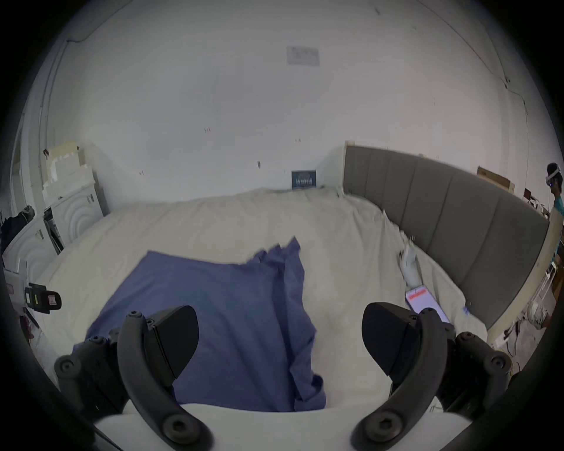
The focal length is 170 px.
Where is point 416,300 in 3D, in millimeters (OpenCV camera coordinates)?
(326, 181, 291)

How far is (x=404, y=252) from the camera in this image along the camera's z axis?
0.393m

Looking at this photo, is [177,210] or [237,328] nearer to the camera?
[237,328]

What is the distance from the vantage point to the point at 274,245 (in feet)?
1.746

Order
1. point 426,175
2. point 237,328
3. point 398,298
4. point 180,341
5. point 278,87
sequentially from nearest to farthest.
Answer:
point 180,341 → point 237,328 → point 398,298 → point 426,175 → point 278,87

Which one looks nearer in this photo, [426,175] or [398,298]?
[398,298]

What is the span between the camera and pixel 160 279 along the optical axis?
1.273ft

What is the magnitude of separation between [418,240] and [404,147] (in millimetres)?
1109

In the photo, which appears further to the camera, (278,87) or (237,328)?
(278,87)

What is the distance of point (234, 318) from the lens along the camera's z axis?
312 mm

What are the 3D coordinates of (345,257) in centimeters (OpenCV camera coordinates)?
(18.3, 9.1, 45.8)

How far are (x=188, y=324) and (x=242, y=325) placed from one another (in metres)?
0.272

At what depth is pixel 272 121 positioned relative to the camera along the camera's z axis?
37.46 inches

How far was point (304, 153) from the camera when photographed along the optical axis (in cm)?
106.9

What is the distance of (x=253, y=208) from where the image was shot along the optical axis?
0.803 m

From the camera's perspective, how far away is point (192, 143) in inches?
37.66

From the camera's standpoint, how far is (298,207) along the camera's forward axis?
774mm

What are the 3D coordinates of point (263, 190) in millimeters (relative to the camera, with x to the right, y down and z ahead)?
(-132, -245, 1120)

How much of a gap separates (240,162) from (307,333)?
1.066 metres

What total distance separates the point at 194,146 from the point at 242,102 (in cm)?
43.9

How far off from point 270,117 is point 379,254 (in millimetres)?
1001

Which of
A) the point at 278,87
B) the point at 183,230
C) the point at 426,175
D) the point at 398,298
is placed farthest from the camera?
the point at 278,87

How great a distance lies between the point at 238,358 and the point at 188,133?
4.104 feet
